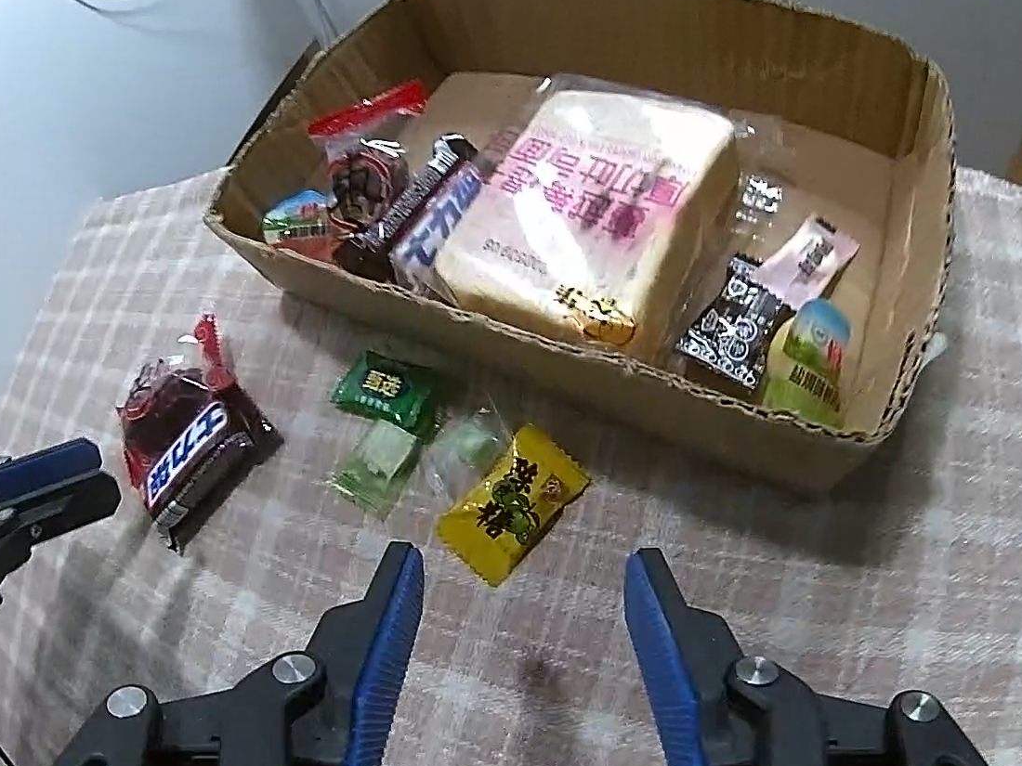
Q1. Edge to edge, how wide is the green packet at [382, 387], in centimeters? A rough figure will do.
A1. roughly 2 centimeters

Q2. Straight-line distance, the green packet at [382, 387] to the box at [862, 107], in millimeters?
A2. Best guess: 225 millimeters.

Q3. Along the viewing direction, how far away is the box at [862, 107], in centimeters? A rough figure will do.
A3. The depth is 18 centimeters.

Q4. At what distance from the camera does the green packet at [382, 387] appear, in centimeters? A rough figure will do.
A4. Around 21 centimeters.

